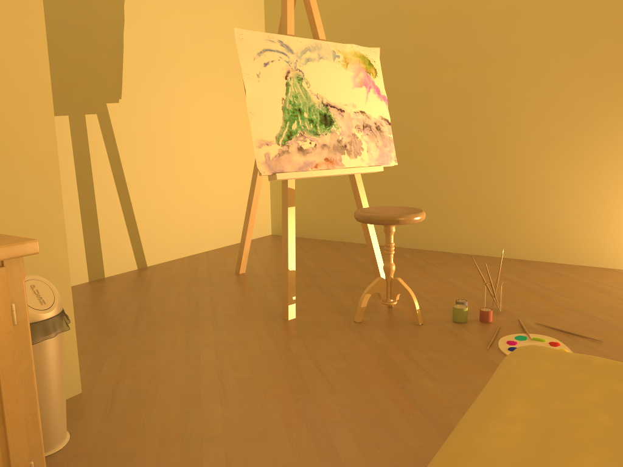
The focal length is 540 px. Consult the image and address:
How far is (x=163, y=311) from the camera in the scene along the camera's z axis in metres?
2.92

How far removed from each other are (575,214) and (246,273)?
231 centimetres

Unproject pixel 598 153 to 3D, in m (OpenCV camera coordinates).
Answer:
(1.91, -0.53, 3.59)

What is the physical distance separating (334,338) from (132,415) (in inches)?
38.4

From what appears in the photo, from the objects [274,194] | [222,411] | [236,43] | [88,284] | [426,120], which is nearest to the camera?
[222,411]

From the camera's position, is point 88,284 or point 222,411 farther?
point 88,284

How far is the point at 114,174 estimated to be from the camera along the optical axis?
12.0 feet

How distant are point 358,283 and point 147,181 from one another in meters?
1.72

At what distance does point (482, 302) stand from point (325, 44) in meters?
1.64

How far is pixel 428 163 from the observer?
13.9 feet

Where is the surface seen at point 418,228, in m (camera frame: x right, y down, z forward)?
(0.87, -0.04, 4.37)

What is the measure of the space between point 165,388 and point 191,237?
7.94ft

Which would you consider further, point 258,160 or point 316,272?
point 316,272

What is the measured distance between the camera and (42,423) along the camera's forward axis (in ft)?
5.15

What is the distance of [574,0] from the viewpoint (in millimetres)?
3532

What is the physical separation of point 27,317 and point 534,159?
3.54m

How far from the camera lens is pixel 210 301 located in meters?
3.09

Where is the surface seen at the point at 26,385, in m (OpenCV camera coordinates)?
(-0.58, 0.31, 1.10)

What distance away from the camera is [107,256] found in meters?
3.68

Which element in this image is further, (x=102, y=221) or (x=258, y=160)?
(x=102, y=221)

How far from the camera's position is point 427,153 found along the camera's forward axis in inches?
167

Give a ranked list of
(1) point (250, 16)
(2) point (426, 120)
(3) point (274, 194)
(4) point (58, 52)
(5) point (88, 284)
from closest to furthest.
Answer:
(4) point (58, 52) < (5) point (88, 284) < (2) point (426, 120) < (1) point (250, 16) < (3) point (274, 194)

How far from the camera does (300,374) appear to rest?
2.11 meters
